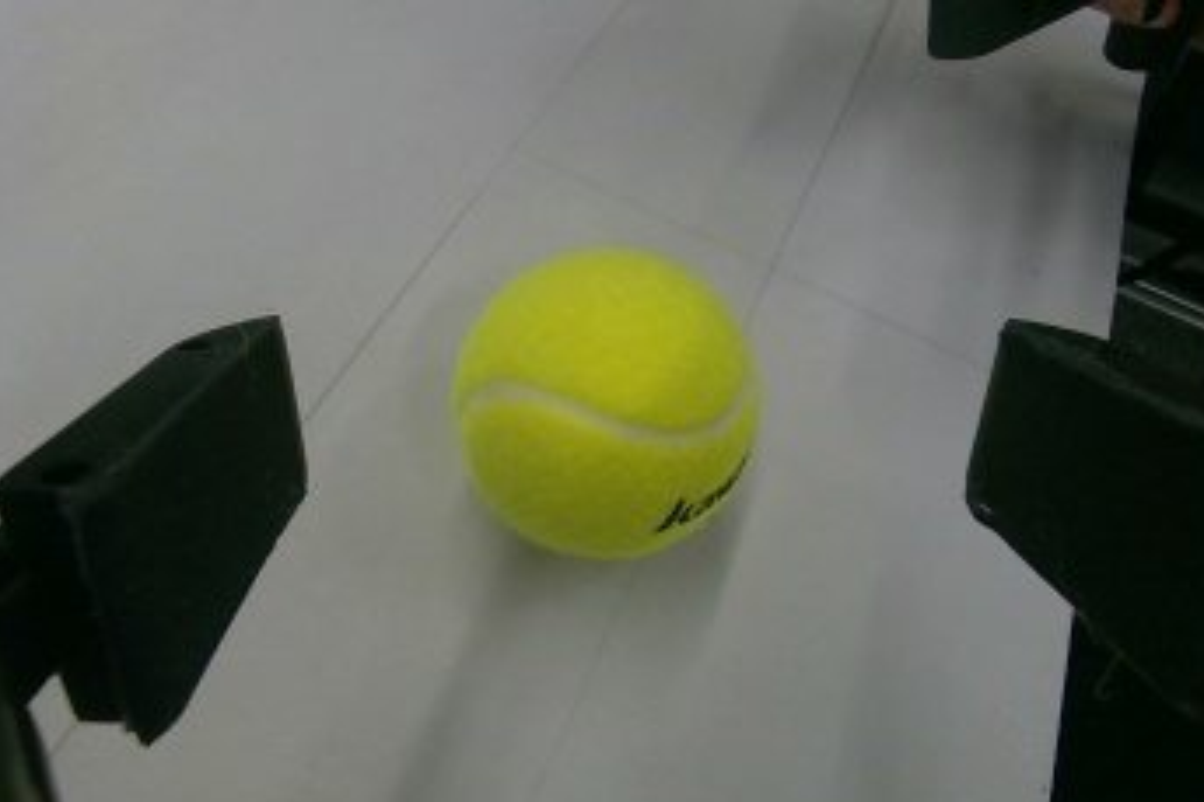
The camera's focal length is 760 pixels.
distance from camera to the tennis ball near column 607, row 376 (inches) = 5.5
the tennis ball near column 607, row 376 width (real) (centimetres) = 6.0
